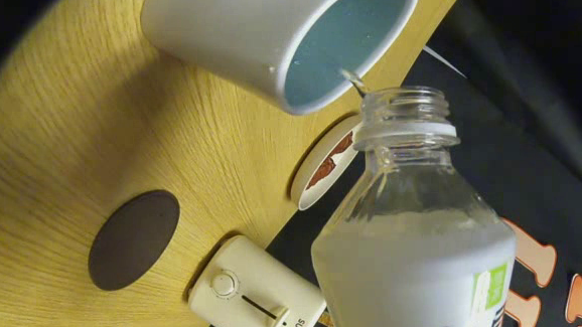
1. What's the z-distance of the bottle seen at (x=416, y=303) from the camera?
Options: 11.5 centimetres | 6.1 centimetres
6.1 centimetres
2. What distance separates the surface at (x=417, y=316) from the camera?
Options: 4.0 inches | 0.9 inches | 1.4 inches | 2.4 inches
2.4 inches
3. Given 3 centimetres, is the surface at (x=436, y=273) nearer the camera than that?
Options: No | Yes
No
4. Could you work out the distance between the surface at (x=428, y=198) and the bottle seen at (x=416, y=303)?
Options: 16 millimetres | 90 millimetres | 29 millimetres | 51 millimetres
29 millimetres
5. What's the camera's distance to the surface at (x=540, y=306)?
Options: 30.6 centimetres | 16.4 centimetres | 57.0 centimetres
57.0 centimetres
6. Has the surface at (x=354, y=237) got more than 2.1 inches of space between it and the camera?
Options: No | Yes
Yes
